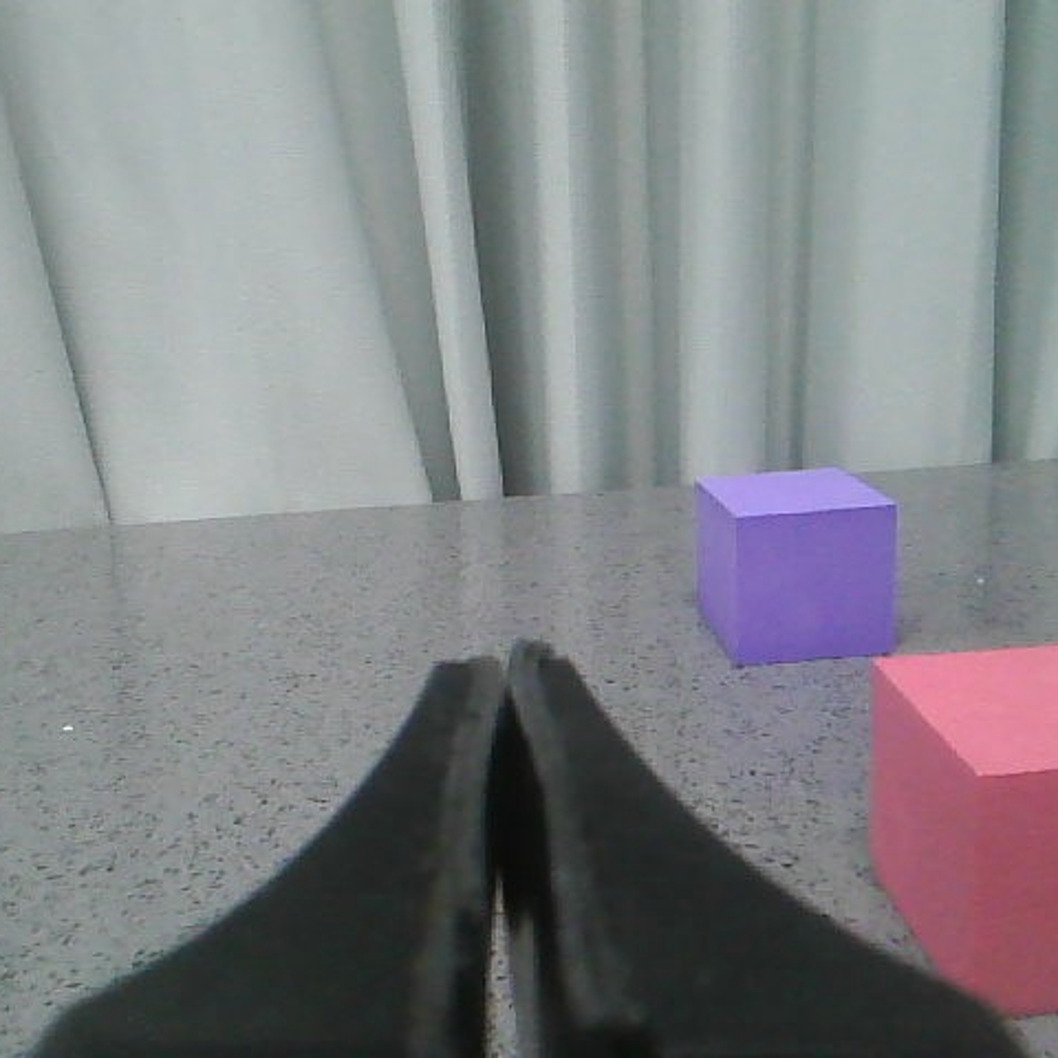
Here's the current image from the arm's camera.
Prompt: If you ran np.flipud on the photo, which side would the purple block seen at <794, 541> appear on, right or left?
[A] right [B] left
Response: A

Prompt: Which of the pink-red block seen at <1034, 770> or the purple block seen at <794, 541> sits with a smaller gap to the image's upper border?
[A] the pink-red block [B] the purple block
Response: B

